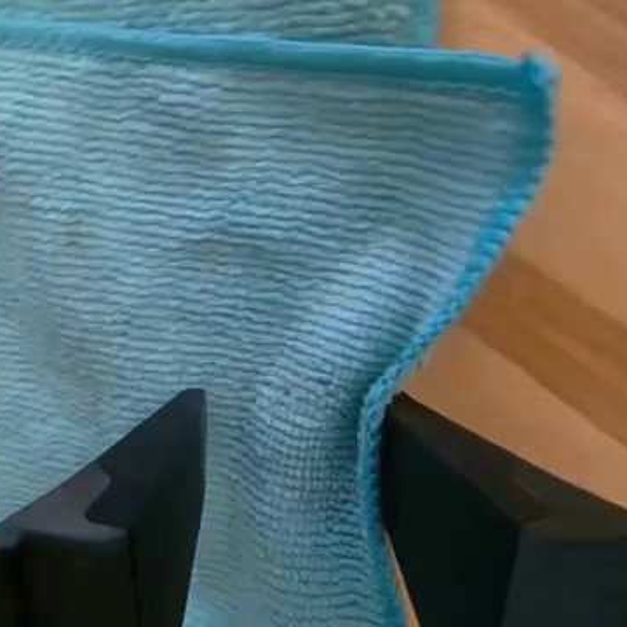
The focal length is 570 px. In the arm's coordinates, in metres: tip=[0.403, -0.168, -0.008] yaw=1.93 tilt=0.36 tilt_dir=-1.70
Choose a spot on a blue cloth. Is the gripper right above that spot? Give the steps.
Blue cloth: pixel (28, 223)
Where the gripper would land: (289, 411)
Gap right in the picture ≈ -0.053 m
Gap up in the picture ≈ 0.035 m
Picture right, in the arm's axes = (cos(yaw), sin(yaw)) = (cos(1.93), sin(1.93)) = (-0.352, 0.936)
Picture up, in the arm's axes = (-sin(yaw), cos(yaw)) = (-0.936, -0.352)
Move = gap right × picture right + gap up × picture up = -0.053 × (-0.352, 0.936) + 0.035 × (-0.936, -0.352) = (-0.014, -0.062) m
Goal = tip + move = (0.403, -0.168) + (-0.014, -0.062) = (0.389, -0.230) m
Length of the move = √((-0.014)² + (-0.062)²) = 0.064 m
Lined up (within 0.02 m)? 0.064 ≥ 0.02, so no
